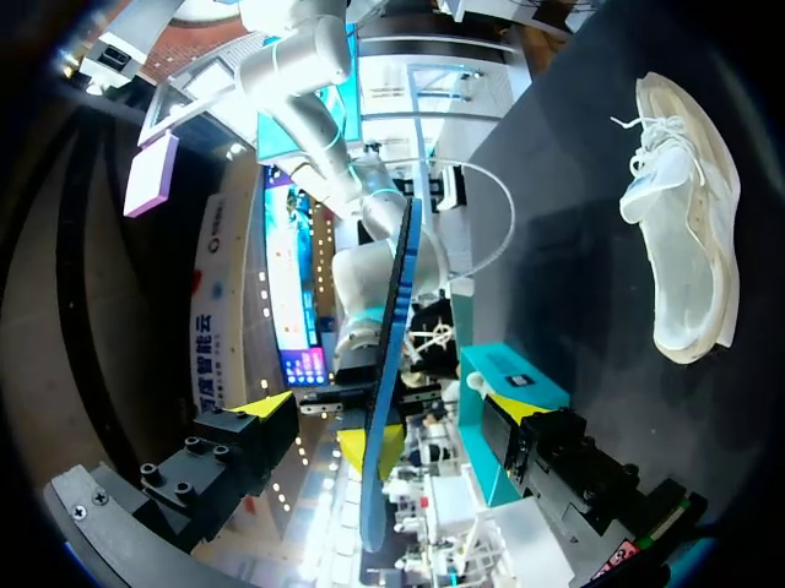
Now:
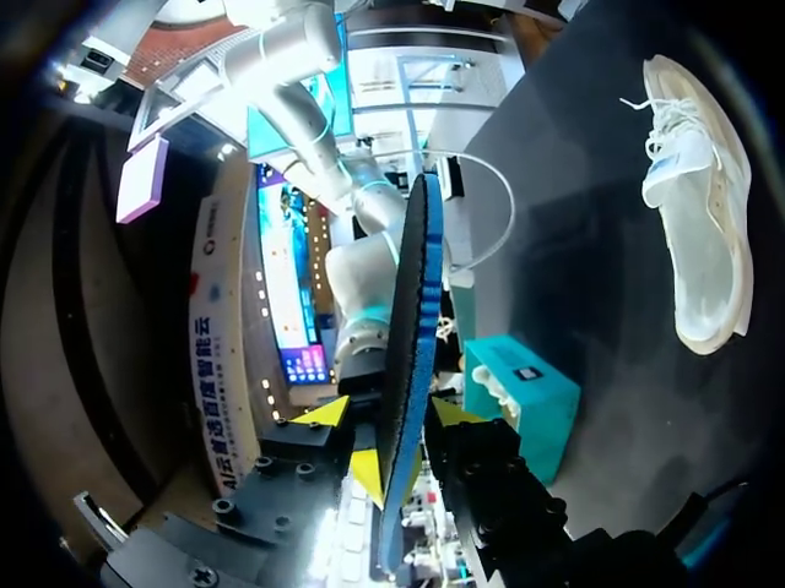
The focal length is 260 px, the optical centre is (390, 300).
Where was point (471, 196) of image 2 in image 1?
[473, 205]
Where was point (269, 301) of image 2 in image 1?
[271, 302]
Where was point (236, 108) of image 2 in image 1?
[247, 109]
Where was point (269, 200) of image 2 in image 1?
[275, 201]
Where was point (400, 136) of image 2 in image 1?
[407, 143]
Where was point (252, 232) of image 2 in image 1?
[257, 232]
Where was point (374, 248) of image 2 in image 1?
[378, 253]
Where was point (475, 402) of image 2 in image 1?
[468, 408]
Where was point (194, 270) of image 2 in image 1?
[197, 267]
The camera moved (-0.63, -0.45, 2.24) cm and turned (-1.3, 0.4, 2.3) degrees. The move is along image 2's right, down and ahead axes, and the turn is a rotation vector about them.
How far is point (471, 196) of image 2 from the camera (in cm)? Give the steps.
In image 1: (473, 205)
Lens distortion: too large to triangulate
Estimated depth ≈ 87.8 cm
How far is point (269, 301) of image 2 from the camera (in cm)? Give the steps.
In image 1: (271, 302)
Lens distortion: too large to triangulate
Estimated depth ≈ 614.8 cm
